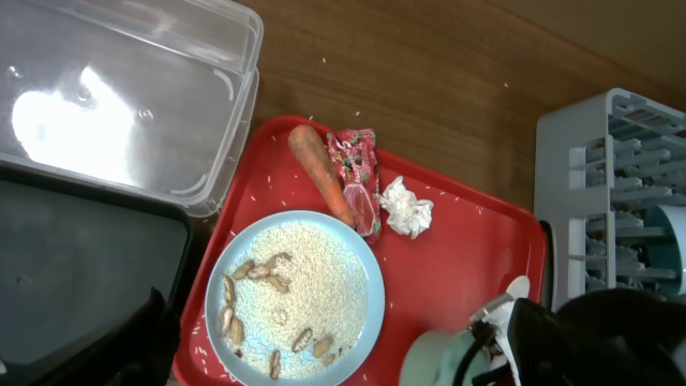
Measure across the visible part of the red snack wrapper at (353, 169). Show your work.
True size ≈ 11.8 cm
Endpoints: (350, 130), (359, 233)
Apparent size = √((359 − 350)² + (233 − 130)²) = 103 px
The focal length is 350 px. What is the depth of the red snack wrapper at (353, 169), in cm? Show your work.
Depth = focal length × true size ÷ apparent size = 350 × 11.8 ÷ 103 = 40.1 cm
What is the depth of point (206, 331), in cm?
33.4
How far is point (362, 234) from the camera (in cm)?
39.1
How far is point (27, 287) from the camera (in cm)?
30.3
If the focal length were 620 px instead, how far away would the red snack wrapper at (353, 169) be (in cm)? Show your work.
Depth = focal length × true size ÷ apparent size = 620 × 11.8 ÷ 103 = 71.0 cm
